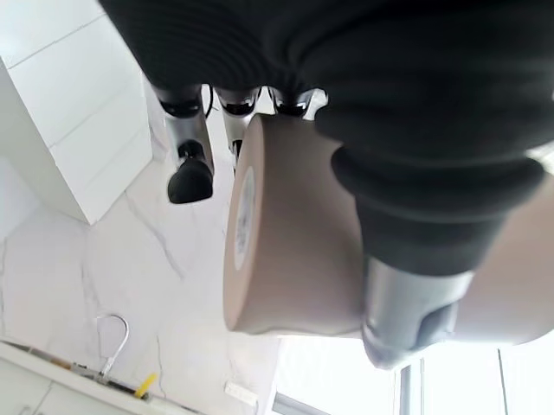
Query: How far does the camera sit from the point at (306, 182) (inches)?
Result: The point at (306, 182) sits about 3.3 in away.
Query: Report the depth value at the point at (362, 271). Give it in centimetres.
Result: That's 8.1 cm.
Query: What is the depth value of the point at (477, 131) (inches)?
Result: 1.7 in, roughly.
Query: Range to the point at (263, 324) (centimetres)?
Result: It's 9.0 cm away.
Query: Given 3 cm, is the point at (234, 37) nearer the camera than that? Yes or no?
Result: No
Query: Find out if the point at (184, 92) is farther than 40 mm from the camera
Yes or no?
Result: Yes
